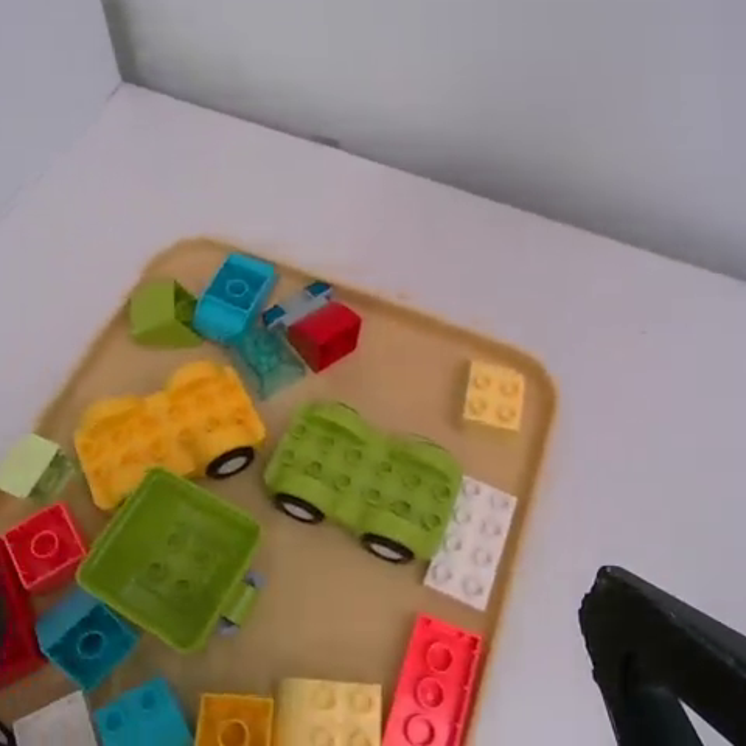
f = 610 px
the open green box at x=168, y=557 physical width - 7.9 cm
which farther the small red block at x=324, y=333 or the open green box at x=168, y=557 - The small red block
